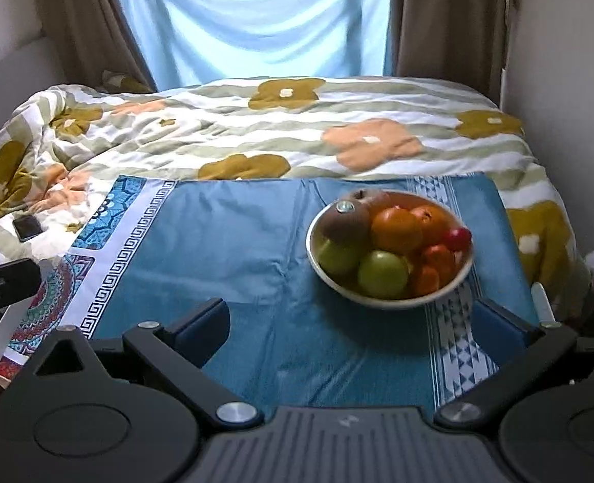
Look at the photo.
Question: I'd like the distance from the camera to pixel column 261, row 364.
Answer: Looks like 379 millimeters.

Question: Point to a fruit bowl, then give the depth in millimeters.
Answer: column 400, row 258, 394 millimeters

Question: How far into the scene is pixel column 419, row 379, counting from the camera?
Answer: Roughly 347 millimeters.

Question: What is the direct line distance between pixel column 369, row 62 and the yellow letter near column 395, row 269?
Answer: I don't see any yellow letter in this image.

